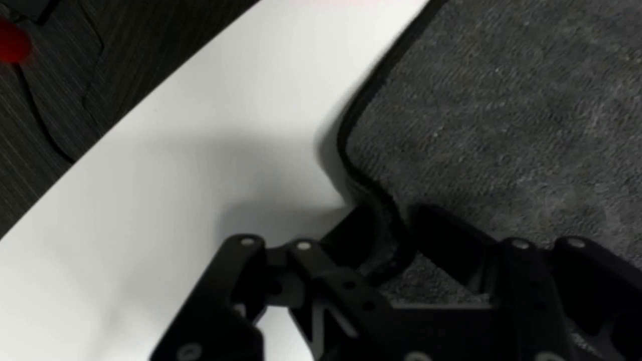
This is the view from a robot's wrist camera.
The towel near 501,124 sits 15.5 cm from the camera.
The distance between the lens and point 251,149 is 15.3 cm.
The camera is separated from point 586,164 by 15.6 cm.
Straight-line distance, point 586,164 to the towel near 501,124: 4.0 cm.
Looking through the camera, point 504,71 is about 15.7 cm away.
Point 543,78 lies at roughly 15.7 cm from the camera.
